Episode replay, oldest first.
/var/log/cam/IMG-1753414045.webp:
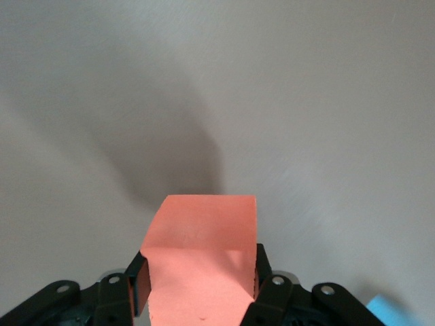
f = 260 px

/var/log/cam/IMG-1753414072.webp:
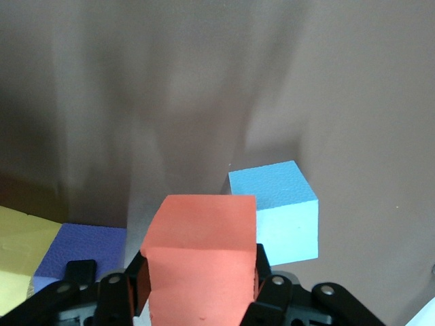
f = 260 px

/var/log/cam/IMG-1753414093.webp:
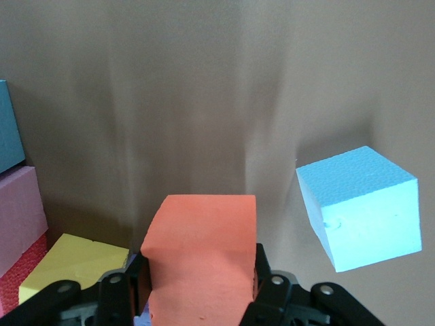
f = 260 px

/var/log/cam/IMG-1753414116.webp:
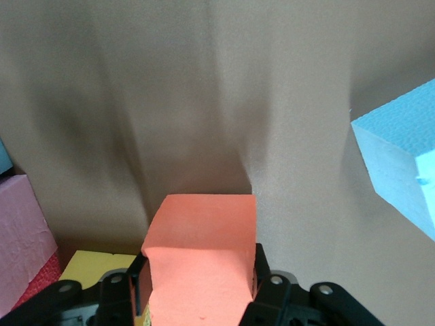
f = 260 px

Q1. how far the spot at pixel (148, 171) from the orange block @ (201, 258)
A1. 7.3 cm

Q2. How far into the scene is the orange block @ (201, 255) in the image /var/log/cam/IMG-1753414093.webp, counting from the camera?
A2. 13.1 cm

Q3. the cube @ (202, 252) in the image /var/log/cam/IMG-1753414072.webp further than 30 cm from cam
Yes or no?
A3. No

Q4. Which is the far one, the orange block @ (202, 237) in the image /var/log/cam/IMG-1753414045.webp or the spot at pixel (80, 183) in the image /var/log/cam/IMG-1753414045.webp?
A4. The spot at pixel (80, 183) in the image /var/log/cam/IMG-1753414045.webp

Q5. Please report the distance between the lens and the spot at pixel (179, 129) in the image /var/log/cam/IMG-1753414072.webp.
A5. 21.6 cm

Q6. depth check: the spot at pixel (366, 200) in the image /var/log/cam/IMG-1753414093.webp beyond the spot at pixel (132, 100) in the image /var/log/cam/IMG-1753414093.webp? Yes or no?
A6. No

